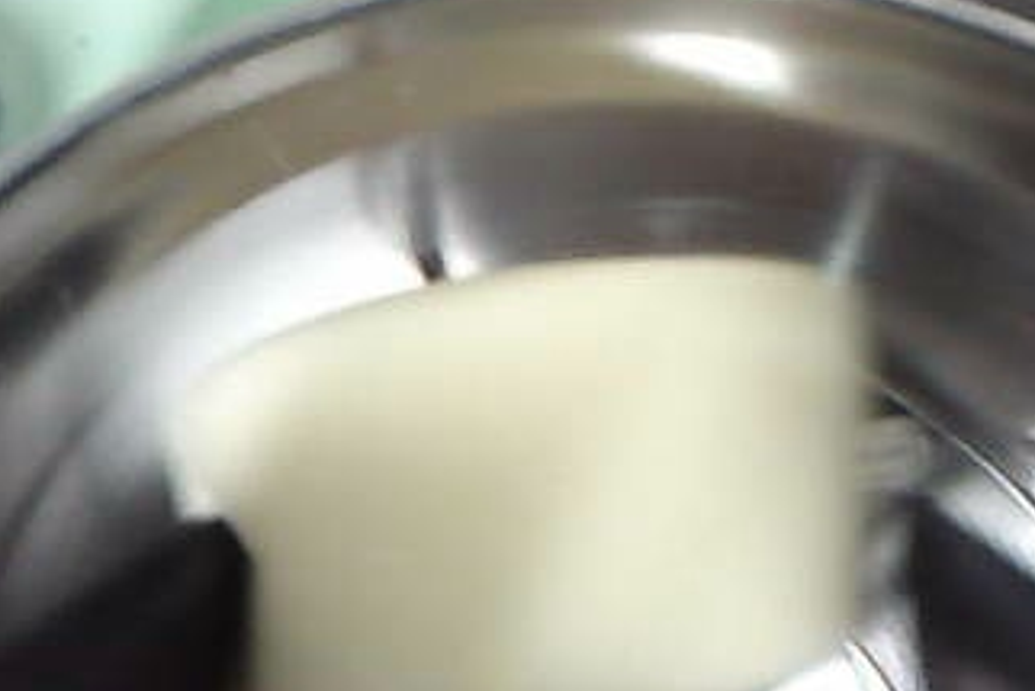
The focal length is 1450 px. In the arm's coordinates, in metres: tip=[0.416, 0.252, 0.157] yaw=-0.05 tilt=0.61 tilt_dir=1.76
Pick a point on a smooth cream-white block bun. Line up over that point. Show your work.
Smooth cream-white block bun: at (531, 502)
Going straight down, the gripper lands at: (583, 551)
Error right in the image ≈ -0.004 m
Error up in the image ≈ 0.004 m
Image right, in the arm's axes = (cos(yaw), sin(yaw)) = (cos(-0.05), sin(-0.05)) = (0.999, -0.050)
Image up, in the arm's axes = (-sin(yaw), cos(yaw)) = (0.050, 0.999)
Move = error right · image right + error up · image up = -0.004 · (0.999, -0.050) + 0.004 · (0.050, 0.999) = (-0.004, 0.004) m
New position = tip + move = (0.416, 0.252) + (-0.004, 0.004) = (0.412, 0.256) m
Distance to move = √((-0.004)² + 0.004²) = 0.006 m
Lined up before the move (within 0.02 m)? 0.006 < 0.02, so yes
